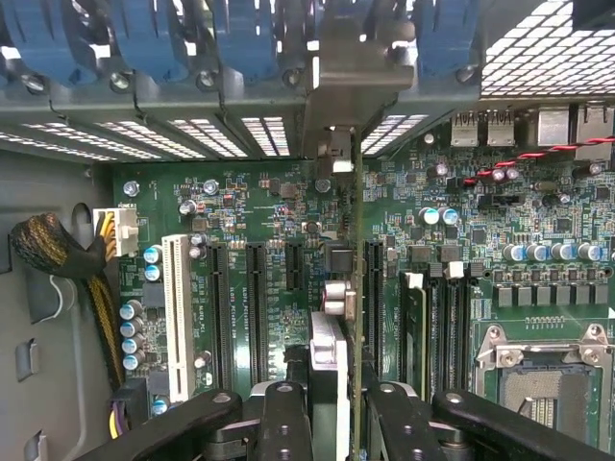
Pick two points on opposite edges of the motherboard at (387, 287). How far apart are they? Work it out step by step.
Physical size ≈ 26.3 cm
Edge pixels: (119, 268), (608, 303)
Size in pixels = sqrt((608 - 119)^2 + (303 - 268)^2) = 490 px
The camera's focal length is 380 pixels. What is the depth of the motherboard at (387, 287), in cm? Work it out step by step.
Depth = focal length * physical size / size in pixels = 380 * 26.3 / 490 = 20.4 cm
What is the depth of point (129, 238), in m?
0.188
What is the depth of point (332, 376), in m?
0.117
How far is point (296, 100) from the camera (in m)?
0.091
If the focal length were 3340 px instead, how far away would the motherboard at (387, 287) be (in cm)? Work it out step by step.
Depth = focal length * physical size / size in pixels = 3340 * 26.3 / 490 = 179.3 cm
